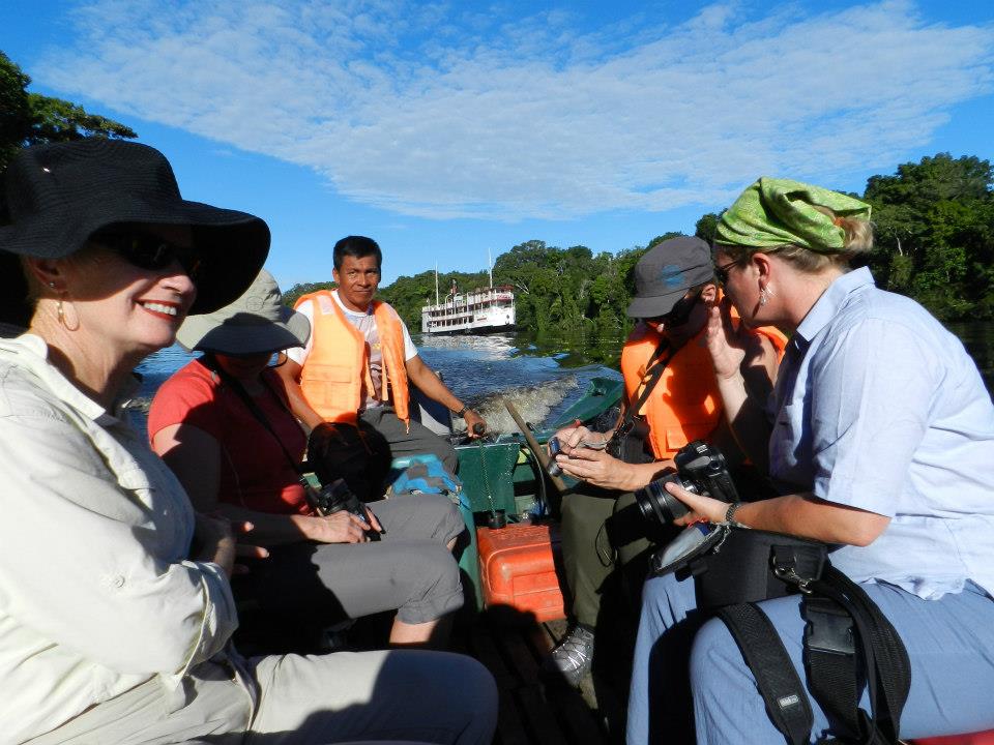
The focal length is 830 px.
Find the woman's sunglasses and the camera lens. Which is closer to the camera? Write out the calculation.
Woman's sunglasses: at (150, 251), depth ≈ 95.7 cm
Camera lens: at (663, 500), depth ≈ 125.6 cm
Comparison: 95.7 < 125.6
Closer: woman's sunglasses
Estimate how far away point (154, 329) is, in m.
0.964
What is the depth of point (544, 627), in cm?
176.4
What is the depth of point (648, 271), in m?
1.665
